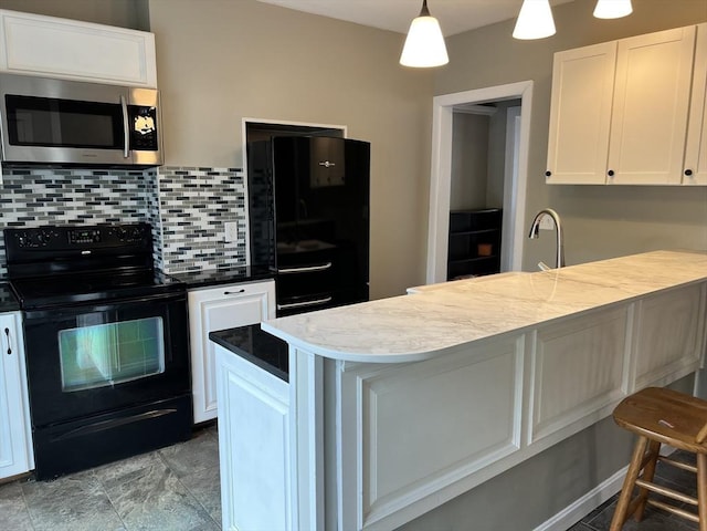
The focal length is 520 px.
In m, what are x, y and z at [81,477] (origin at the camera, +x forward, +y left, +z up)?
(2.57, 1.33, -1.03)

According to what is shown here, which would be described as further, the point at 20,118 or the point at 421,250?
the point at 421,250

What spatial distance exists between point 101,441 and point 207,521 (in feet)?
2.62

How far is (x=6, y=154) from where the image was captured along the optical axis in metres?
2.46

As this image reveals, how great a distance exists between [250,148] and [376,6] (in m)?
1.23

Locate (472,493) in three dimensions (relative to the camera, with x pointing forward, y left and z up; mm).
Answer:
(1698, -384, -738)

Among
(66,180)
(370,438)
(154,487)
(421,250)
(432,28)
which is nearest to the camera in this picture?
(370,438)

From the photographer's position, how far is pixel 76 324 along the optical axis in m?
2.52

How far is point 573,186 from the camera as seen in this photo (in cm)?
341

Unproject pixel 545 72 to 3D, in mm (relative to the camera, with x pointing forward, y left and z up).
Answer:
(3492, -1275, 1283)

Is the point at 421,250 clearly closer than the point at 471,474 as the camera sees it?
No

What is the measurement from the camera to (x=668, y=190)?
9.72 feet

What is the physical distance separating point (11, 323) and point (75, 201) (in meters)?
0.89

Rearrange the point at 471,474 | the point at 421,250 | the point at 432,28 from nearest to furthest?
the point at 471,474
the point at 432,28
the point at 421,250

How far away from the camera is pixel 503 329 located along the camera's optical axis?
4.56 ft

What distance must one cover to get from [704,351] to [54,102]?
343 centimetres

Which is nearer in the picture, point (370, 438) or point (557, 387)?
point (370, 438)

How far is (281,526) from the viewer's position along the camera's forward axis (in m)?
1.52

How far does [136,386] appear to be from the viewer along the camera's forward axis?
273cm

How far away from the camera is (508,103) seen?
18.8 feet

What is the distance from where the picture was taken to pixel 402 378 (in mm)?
1356

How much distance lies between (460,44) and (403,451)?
347cm

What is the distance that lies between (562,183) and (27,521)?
322cm
